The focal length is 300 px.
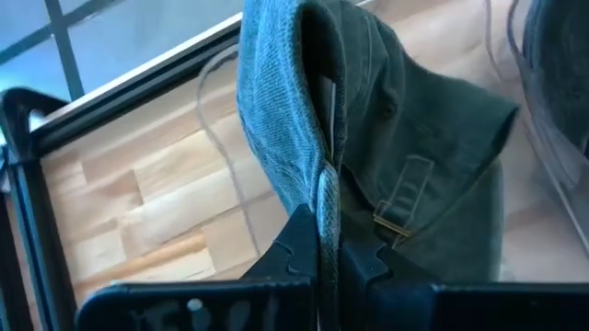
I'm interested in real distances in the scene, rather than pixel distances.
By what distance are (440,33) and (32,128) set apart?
0.470m

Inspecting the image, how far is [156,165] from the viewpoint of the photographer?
32.3 centimetres

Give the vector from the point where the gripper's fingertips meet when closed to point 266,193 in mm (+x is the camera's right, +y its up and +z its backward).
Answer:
(-41, -6, -189)

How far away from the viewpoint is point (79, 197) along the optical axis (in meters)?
0.328

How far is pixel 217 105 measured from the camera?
0.326 m

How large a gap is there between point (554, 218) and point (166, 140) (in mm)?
381

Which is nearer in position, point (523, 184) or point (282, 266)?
point (282, 266)

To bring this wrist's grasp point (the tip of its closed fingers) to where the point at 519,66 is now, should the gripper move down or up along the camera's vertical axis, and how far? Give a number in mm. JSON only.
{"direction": "up", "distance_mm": 116}

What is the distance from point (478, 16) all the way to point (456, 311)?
0.351 m

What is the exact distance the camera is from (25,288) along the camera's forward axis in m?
0.314

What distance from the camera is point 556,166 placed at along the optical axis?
10.23 inches

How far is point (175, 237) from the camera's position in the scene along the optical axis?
0.998ft

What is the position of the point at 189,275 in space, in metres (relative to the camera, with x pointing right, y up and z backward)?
(-0.107, -0.106, -0.294)

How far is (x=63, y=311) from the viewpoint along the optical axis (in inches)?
11.76

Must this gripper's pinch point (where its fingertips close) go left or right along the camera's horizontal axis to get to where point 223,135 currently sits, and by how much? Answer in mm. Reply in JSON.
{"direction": "left", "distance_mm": 89}

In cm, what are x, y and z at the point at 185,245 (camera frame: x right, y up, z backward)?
(-11.3, -7.9, -30.1)

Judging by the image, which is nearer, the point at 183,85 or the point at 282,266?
the point at 282,266

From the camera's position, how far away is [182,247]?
11.84 inches

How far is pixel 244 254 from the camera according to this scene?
0.950 ft

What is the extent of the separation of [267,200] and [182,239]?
0.315ft

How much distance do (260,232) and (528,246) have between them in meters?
0.239

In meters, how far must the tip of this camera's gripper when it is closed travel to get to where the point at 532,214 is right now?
0.249

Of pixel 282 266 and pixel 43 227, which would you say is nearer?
pixel 282 266

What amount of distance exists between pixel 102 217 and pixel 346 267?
33.4 cm

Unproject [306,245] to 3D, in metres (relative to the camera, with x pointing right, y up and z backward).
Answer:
(0.002, -0.019, -0.073)
